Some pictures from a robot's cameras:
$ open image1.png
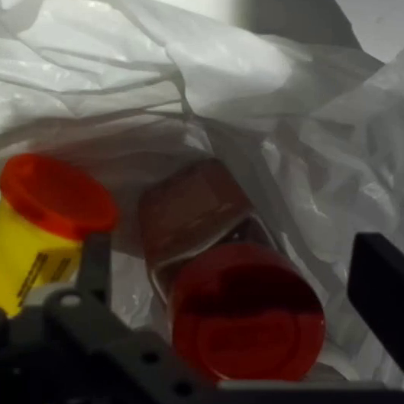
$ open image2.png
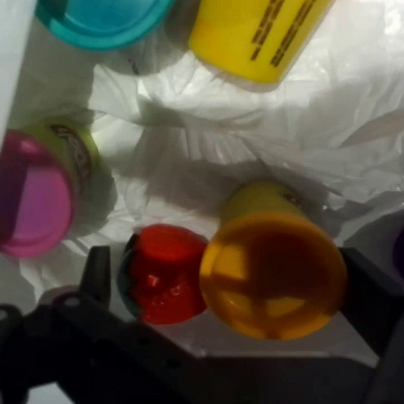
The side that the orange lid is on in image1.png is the left.
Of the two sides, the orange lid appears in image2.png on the right.
